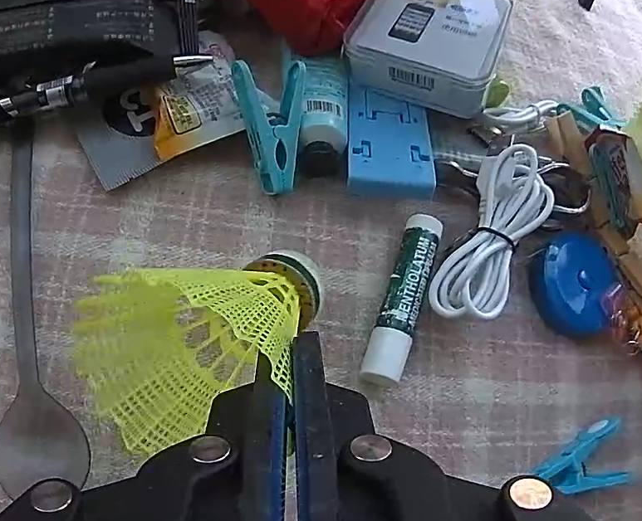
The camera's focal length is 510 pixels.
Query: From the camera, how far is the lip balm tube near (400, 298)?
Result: ~0.189 meters
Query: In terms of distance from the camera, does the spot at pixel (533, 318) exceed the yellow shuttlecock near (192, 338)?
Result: yes
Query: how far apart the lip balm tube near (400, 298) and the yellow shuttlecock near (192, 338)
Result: ~0.085 meters
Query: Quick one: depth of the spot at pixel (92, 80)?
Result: ~0.180 meters
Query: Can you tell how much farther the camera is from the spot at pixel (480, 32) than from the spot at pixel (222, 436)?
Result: ~0.120 meters
